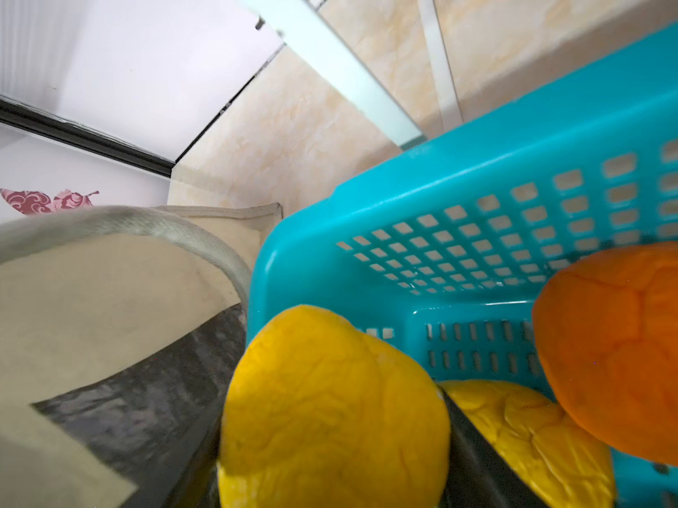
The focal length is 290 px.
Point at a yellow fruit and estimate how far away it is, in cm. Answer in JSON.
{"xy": [335, 420], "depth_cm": 6.3}
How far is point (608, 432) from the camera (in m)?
0.089
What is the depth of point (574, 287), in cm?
10.0
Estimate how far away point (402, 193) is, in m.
0.098
